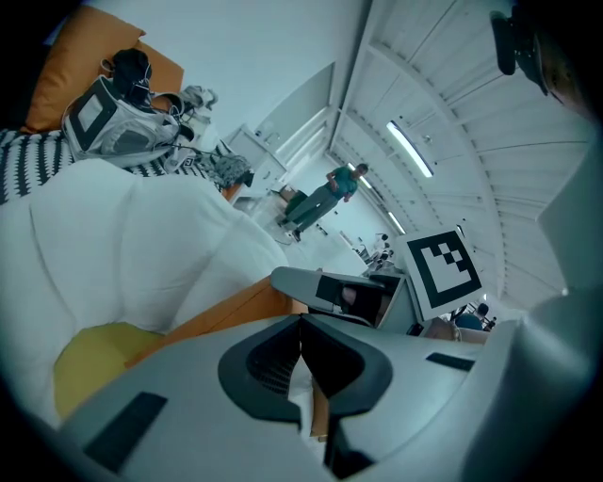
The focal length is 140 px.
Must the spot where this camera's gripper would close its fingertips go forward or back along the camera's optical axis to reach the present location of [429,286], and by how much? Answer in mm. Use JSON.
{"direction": "back", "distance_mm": 39}

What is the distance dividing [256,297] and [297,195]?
10.041 feet

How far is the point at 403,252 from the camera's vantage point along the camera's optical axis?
0.296 feet

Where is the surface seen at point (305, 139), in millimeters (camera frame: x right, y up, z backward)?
(118, 2513, -3077)

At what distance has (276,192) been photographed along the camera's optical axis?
4.521 meters

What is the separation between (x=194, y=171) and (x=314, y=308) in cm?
87.7

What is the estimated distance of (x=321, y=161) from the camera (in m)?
4.490

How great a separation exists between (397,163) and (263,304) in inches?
153.18

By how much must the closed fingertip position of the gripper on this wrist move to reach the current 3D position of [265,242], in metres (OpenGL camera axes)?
(-0.098, 0.051, -0.241)

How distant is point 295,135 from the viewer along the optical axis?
8.952 feet

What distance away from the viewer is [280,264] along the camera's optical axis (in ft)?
1.204

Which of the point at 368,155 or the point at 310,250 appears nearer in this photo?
the point at 310,250

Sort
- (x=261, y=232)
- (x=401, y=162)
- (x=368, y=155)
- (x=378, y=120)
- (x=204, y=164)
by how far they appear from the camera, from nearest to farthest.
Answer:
(x=261, y=232)
(x=204, y=164)
(x=378, y=120)
(x=401, y=162)
(x=368, y=155)

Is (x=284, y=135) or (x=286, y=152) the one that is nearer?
(x=284, y=135)

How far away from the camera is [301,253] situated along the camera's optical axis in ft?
7.214

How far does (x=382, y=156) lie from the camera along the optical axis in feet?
10.275

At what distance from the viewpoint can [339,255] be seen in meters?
2.877

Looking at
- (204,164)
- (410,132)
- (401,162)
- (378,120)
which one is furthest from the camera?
(401,162)

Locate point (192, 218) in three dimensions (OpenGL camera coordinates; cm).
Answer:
(-21.9, 4.6, -24.6)

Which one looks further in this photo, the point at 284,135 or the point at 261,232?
the point at 284,135

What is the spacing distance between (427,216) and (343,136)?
3.478 meters

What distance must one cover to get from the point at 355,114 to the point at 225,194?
3541 mm

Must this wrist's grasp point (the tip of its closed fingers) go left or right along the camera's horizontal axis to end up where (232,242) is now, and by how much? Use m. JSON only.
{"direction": "left", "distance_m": 0.166}

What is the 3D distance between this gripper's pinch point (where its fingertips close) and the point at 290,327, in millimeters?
28

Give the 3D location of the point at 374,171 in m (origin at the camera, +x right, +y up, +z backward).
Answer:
(2.362, 2.242, -4.015)

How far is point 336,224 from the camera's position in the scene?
4437 mm

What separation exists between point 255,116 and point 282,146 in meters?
1.701
